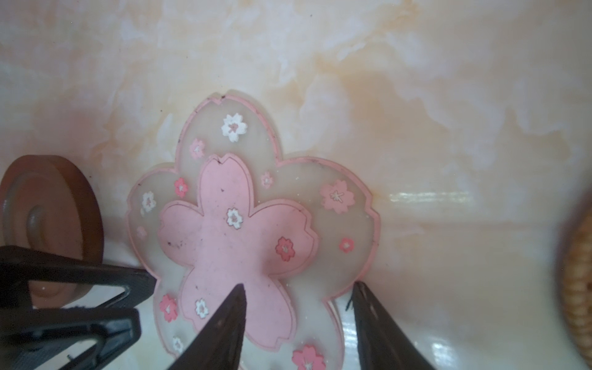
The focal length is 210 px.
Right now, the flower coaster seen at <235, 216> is 50 mm from the gripper tips.
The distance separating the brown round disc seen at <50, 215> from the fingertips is 178 mm.
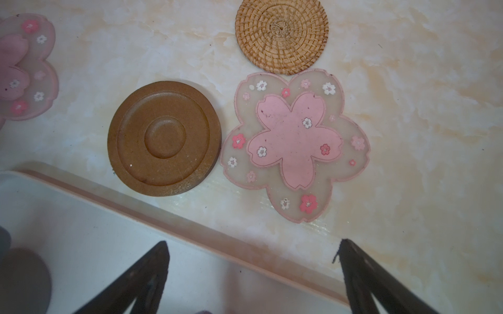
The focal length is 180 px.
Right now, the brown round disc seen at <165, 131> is 143 mm from the gripper tips.
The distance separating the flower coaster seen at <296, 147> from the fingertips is 115 mm.
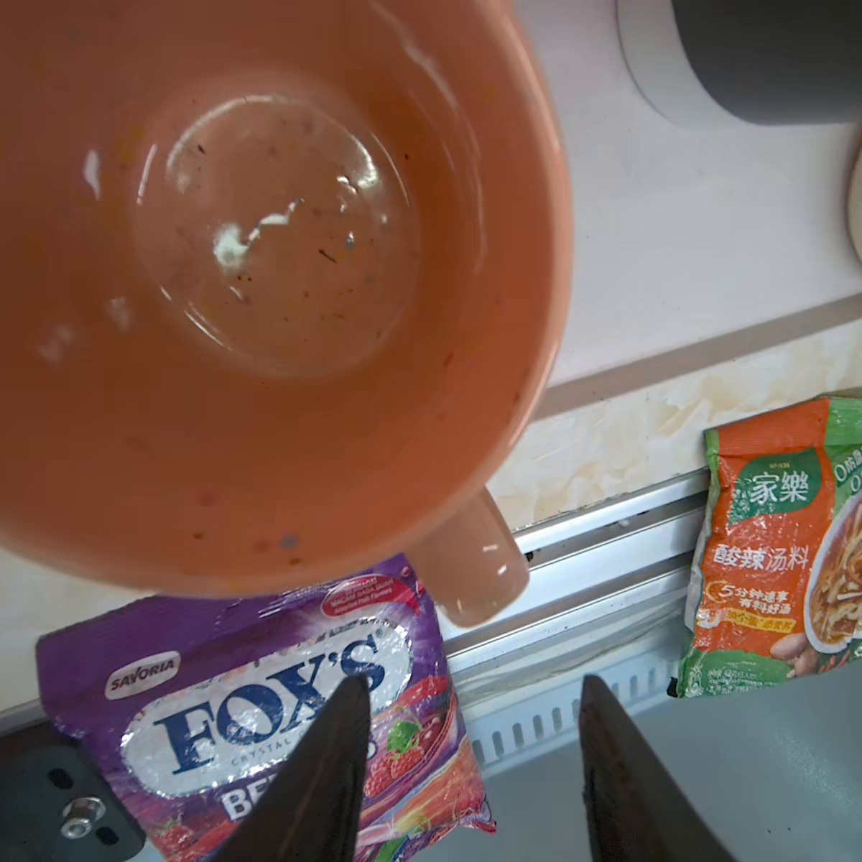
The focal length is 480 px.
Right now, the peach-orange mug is 124 mm from the gripper tips.
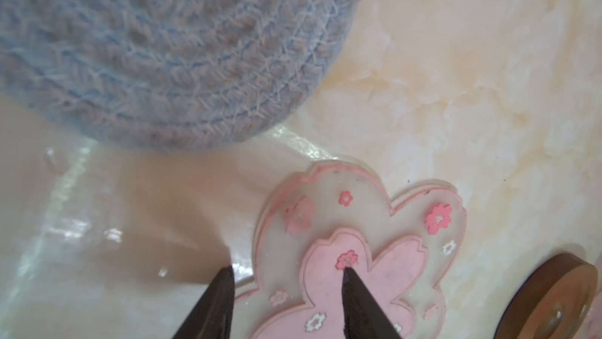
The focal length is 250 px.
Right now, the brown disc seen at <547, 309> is 238 mm from the gripper tips.
